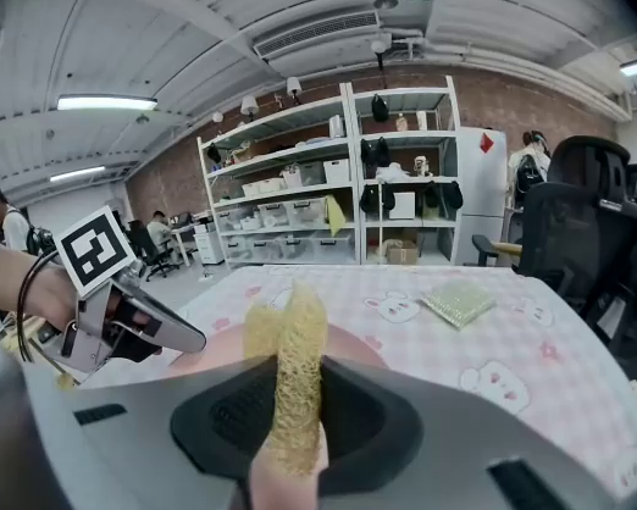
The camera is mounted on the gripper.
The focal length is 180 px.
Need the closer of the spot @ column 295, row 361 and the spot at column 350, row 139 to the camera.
The spot @ column 295, row 361.
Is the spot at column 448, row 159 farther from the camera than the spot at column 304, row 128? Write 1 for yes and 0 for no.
0
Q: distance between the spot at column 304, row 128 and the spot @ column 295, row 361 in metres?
2.64 m.
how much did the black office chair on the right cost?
Can't tell the chair's price from a photo.
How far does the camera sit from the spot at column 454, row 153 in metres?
1.42 m.
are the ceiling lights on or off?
The ceiling lights are on.
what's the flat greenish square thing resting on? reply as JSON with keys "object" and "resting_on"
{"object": "flat greenish square", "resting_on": "table with a pink and white checked cover"}
